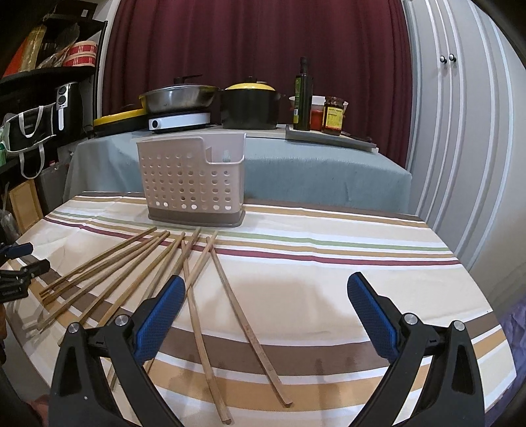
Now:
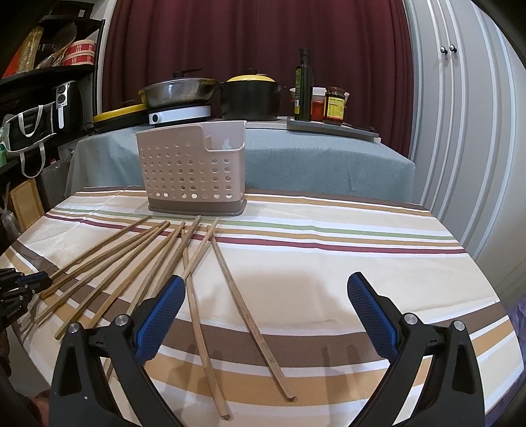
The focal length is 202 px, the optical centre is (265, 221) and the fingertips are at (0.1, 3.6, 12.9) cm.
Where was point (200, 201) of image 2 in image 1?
[199, 212]
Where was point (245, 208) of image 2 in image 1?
[244, 219]
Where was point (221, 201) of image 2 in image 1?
[220, 213]
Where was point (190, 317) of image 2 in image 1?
[192, 327]
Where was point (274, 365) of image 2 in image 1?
[272, 374]
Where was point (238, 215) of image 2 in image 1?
[236, 227]
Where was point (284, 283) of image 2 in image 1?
[282, 295]
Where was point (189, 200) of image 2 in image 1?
[189, 210]
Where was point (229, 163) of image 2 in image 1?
[229, 176]
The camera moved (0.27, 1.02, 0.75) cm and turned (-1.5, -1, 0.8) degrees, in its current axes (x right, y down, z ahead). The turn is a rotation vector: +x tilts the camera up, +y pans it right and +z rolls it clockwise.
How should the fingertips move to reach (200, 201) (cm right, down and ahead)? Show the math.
In image 1: (199, 212)
Lens distortion: small
Without the rotation = (199, 212) rotated by (1.5, 1, -0.8) degrees = (203, 208)
Parallax in y = 208 - 201 = 7 px, too small to triangulate
Depth by eye ≈ 31.3 cm
Right of the camera ≈ -10.6 cm
Down from the camera ≈ -3.3 cm
From the fingertips = (right, down, depth) - fingertips = (-10.6, -3.3, 31.3) - (0.1, 3.6, 12.9) = (-10.7, -6.9, 18.4) cm
Between the fingers? no
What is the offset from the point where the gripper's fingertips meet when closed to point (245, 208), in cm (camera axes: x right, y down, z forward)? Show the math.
In image 1: (244, 219)
Lens distortion: small
Without the rotation = (244, 219) rotated by (1.5, 1, -0.8) degrees = (247, 214)
Parallax in y = 214 - 208 = 6 px, too small to triangulate
Depth by eye ≈ 34.7 cm
Right of the camera ≈ -3.4 cm
Down from the camera ≈ -2.4 cm
From the fingertips = (right, down, depth) - fingertips = (-3.4, -2.4, 34.7) - (0.1, 3.6, 12.9) = (-3.5, -6.0, 21.8) cm
Between the fingers? no
